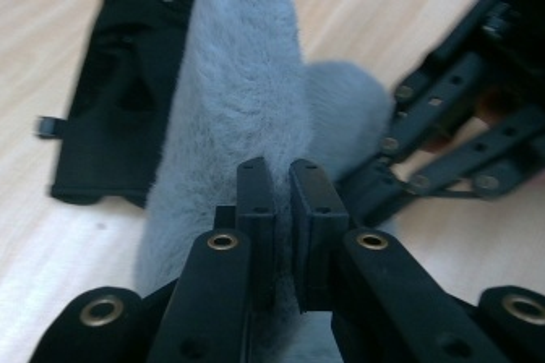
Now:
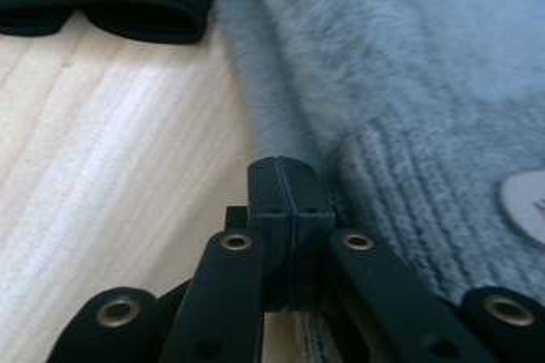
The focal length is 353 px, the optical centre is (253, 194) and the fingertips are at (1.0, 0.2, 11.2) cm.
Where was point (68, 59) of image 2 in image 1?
[105, 221]
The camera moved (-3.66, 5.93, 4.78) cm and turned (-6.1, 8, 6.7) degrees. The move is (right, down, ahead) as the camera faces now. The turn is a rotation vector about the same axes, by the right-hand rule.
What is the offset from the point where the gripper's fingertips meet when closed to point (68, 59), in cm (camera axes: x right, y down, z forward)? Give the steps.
Same point in image 1: (105, 221)
Lens distortion: small
Without the rotation = (105, 221) rotated by (6.1, -8, -6.7) degrees = (46, 205)
Parallax in y = 205 - 59 = 146 px
Pixels from centre = 205 - 194 = 11 px
Depth = (focal length × move down - pixels from centre × move ahead) / parallax = (353 × 5.93 - 11 × 4.78) / 146 = (2093.29 - 52.58) / 146 = 2040.71 / 146 = 14.0 cm
Right of the camera = (x - centre x) × depth / focal length = (68 - 253) × 14.0 / 353 = -7.3 cm
Down from the camera = (y - centre y) × depth / focal length = (59 - 194) × 14.0 / 353 = -5.4 cm
From the fingertips = (right, down, depth) - fingertips = (-7.3, -5.4, 14.0) - (1.0, 0.2, 11.2) = (-8.3, -5.6, 2.8) cm
Would closing now pinch that exact spot? no
